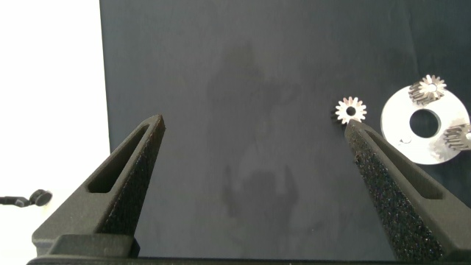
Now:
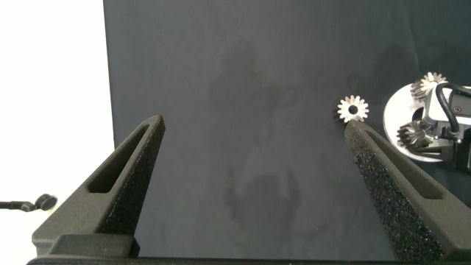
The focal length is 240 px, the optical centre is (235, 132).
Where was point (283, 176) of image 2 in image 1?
[280, 176]
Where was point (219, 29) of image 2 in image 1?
[218, 26]
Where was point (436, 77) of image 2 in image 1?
[435, 80]
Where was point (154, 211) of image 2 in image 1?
[150, 209]
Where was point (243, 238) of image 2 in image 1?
[240, 236]
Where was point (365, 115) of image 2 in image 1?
[363, 116]
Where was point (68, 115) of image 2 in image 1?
[64, 111]
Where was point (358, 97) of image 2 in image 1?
[356, 98]
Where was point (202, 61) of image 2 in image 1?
[201, 59]
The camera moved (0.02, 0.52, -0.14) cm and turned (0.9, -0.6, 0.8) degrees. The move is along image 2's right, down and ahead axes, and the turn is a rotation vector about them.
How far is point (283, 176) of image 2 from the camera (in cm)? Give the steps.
Same point in image 1: (280, 176)
Lens distortion: small
Corrected for the turn = (280, 176) rotated by (-0.9, 0.6, -0.8) degrees = (283, 179)
Parallax in y = 179 - 176 = 3 px, too small to triangulate
Depth ≈ 43.1 cm
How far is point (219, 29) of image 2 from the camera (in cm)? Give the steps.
Same point in image 1: (218, 26)
Lens distortion: small
Corrected for the turn = (218, 26) rotated by (-0.9, 0.6, -0.8) degrees = (219, 31)
Parallax in y = 31 - 29 = 2 px, too small to triangulate
Depth ≈ 48.3 cm
